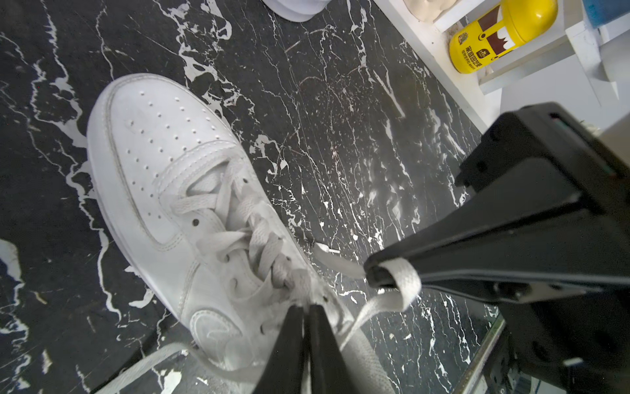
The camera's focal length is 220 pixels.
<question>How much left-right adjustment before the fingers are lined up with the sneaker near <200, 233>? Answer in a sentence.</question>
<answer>Laterally, the sneaker near <200, 233> lies away from the gripper tips by 0.060 m left.</answer>
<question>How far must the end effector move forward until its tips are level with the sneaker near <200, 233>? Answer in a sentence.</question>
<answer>For the fingertips to be even with the sneaker near <200, 233>, the arm must advance 0.037 m.</answer>
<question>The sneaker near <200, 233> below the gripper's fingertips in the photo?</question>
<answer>No.</answer>
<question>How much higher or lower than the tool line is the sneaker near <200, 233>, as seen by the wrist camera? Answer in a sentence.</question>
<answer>Aligning the fingers with the sneaker near <200, 233>, as seen in the wrist camera, takes a vertical move of 0.014 m up.</answer>
